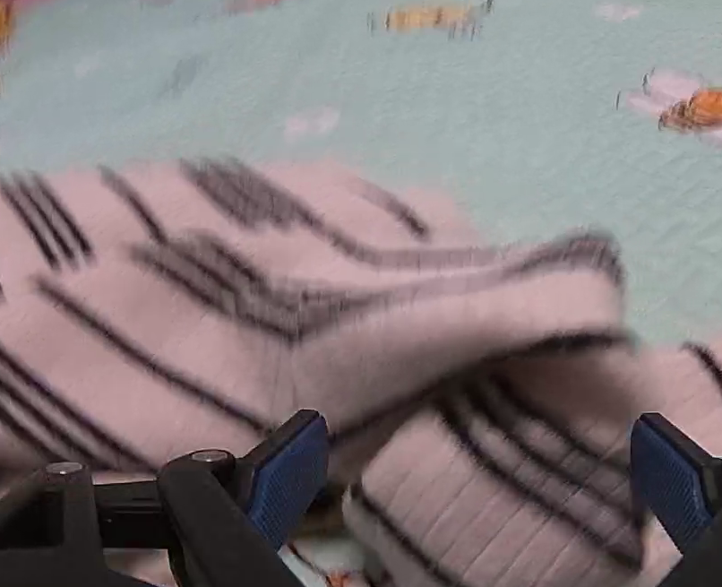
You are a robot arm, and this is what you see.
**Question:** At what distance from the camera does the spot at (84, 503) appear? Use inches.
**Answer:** The camera is 3.2 inches from the spot at (84, 503).

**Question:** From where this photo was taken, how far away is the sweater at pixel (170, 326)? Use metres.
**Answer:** It's roughly 0.250 metres from the lens.

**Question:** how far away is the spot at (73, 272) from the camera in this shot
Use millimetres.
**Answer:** I'd estimate 262 millimetres.

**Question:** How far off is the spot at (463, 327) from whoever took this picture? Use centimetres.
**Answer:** I'd say 17.4 centimetres.

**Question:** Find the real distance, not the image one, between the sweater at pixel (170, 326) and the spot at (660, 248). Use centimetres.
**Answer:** I get 23.6 centimetres.

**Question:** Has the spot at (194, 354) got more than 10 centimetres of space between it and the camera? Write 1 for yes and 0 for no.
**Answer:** 1

